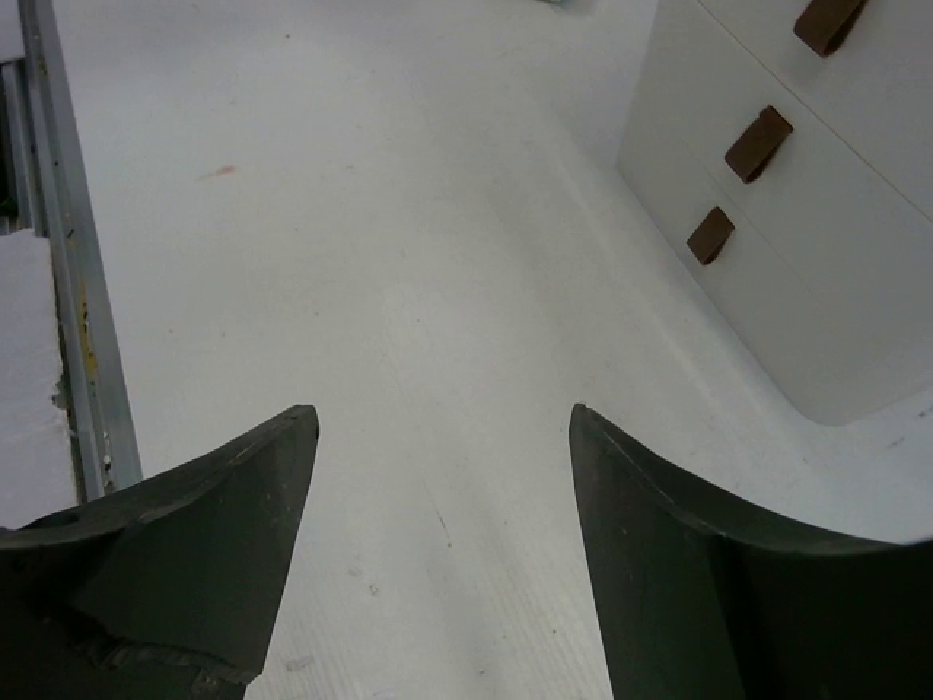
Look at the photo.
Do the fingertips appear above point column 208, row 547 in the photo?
yes
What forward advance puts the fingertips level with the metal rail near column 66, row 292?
roughly 8.6 in
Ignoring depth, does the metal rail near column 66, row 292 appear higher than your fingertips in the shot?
yes
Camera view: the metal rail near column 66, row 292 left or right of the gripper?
left
